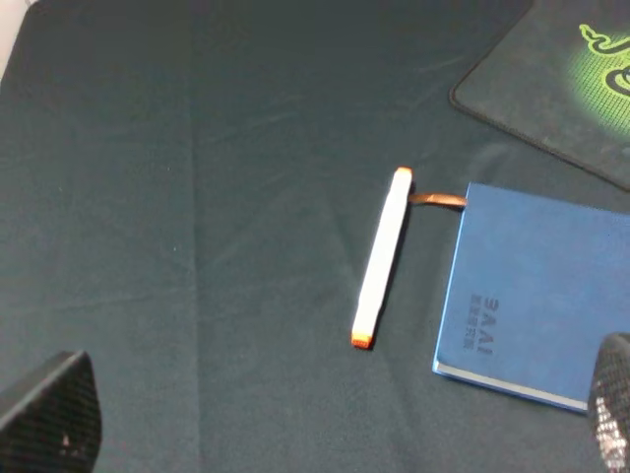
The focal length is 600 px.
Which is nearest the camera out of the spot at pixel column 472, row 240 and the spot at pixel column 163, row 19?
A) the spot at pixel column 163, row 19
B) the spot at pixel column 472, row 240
B
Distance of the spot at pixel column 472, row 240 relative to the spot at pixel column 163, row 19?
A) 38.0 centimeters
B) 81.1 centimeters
A
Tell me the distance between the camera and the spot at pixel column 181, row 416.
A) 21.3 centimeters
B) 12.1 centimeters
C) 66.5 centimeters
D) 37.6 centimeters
D
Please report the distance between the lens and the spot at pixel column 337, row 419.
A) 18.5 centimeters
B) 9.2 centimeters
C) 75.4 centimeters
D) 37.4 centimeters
D
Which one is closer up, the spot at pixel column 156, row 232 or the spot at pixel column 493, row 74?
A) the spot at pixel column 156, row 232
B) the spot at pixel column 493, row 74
A
